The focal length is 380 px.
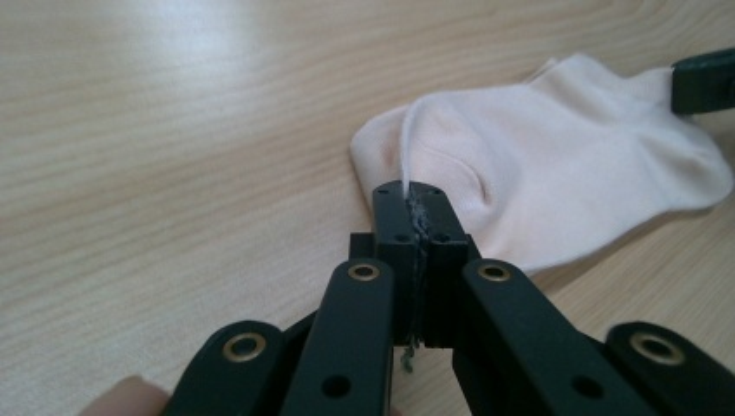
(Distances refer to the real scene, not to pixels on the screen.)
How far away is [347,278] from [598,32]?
0.285 m

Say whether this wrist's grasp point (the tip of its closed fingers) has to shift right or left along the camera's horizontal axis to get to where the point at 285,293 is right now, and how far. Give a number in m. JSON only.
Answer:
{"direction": "left", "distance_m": 0.034}

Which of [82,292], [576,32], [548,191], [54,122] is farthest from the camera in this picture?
[576,32]

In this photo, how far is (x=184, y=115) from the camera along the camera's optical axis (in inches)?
5.36

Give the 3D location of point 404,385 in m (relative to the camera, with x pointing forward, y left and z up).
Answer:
(0.104, -0.011, -0.050)

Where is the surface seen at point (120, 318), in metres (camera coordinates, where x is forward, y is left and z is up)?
(0.096, 0.063, -0.029)

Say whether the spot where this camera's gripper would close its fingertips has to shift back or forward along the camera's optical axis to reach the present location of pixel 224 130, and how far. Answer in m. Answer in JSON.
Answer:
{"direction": "forward", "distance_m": 0.024}

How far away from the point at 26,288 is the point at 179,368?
0.044m

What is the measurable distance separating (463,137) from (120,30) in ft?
0.476

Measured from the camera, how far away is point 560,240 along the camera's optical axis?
0.132 metres

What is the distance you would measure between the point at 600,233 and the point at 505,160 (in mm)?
46

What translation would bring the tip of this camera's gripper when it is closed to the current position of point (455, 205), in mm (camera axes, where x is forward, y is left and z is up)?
(8, -18, 7)

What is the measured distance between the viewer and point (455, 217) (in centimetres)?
9.0

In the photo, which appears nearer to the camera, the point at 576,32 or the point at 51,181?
the point at 51,181

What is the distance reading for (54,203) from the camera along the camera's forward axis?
0.354ft

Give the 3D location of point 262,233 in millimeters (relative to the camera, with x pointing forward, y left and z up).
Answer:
(118, 32, -8)

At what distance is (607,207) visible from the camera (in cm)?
15.4

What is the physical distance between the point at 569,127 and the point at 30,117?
0.694 feet

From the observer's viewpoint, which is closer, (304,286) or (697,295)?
(304,286)

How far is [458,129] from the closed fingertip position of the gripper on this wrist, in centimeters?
5.0

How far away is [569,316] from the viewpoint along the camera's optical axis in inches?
4.91

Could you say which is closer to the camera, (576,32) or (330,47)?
(330,47)

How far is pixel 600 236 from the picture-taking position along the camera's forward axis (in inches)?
5.64

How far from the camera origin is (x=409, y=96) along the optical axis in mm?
172

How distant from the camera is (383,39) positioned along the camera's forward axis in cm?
19.3

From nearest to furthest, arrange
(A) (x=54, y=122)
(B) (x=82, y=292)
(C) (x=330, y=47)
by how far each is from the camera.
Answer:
(B) (x=82, y=292) < (A) (x=54, y=122) < (C) (x=330, y=47)

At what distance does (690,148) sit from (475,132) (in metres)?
0.120
